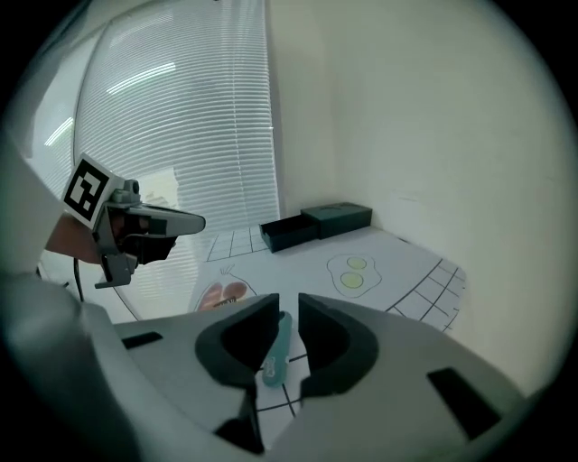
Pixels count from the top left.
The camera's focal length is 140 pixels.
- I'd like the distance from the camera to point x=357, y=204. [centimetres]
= 52.8
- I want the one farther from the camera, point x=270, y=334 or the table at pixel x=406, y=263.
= table at pixel x=406, y=263
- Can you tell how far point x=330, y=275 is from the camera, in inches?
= 10.7
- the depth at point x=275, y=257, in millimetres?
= 355
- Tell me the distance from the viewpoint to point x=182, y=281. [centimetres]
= 59.1
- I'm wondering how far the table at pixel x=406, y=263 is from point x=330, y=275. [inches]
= 7.7
